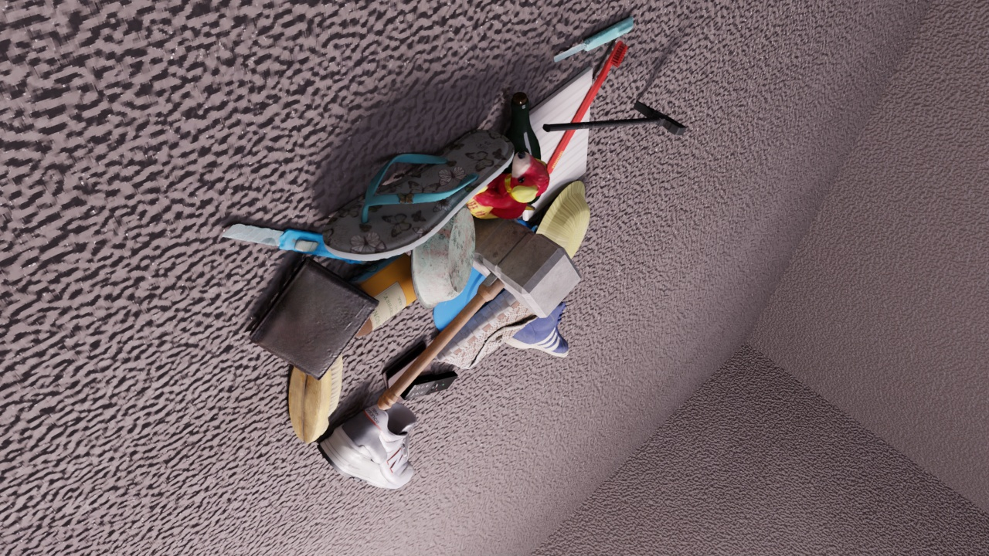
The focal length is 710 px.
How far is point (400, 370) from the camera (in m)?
1.134
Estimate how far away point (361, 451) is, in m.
1.097
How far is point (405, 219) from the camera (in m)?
0.780
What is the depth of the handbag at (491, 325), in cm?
116.6
